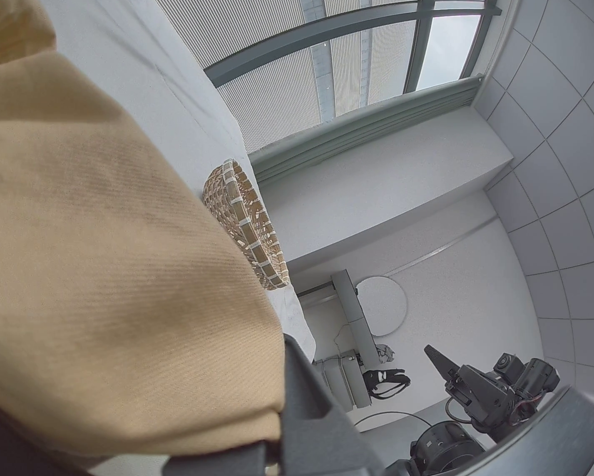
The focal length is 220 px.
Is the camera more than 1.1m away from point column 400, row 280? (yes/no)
yes

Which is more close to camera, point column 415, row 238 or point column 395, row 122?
point column 395, row 122

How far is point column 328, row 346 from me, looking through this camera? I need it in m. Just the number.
2.28

